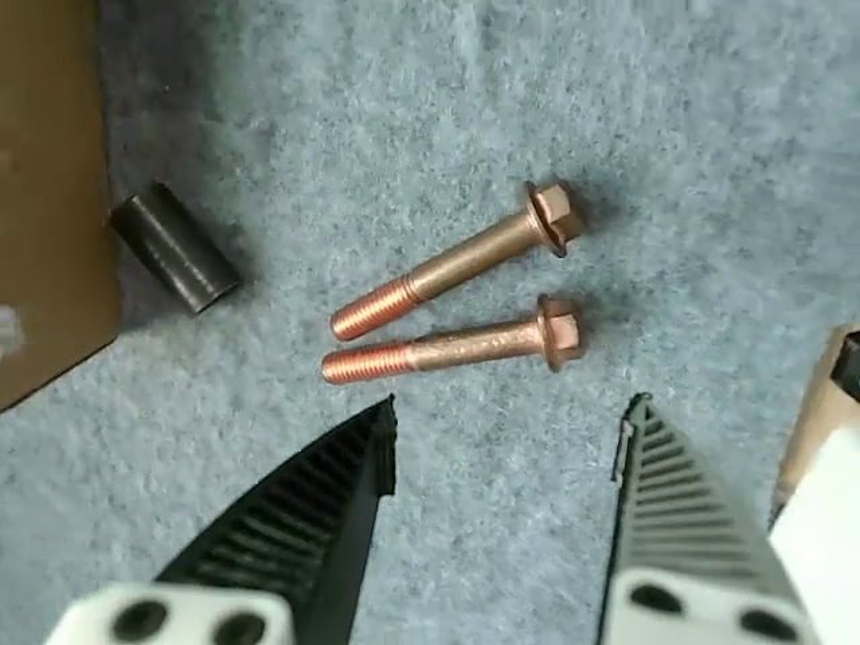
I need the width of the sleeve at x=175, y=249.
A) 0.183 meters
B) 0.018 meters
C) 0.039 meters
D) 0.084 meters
B
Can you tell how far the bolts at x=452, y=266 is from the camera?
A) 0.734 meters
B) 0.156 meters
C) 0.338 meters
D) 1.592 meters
B
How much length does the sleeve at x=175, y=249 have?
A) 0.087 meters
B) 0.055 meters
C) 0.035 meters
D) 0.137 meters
C
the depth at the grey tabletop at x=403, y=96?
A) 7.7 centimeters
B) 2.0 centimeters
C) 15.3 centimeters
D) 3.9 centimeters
C
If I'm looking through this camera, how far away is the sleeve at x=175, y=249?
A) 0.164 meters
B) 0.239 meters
A
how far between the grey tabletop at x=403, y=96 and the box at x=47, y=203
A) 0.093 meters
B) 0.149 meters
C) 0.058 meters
A
